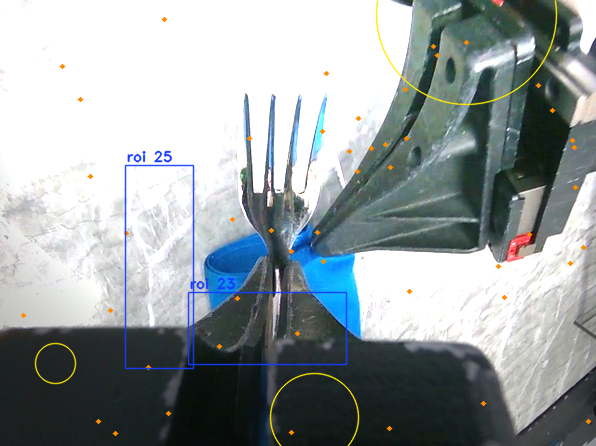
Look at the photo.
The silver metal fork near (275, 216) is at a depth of 4.9in.
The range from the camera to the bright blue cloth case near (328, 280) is 7.8in.
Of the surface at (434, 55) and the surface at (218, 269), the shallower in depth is the surface at (434, 55).
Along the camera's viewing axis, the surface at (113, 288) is 6.7in out.
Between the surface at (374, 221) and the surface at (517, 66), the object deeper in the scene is the surface at (374, 221).
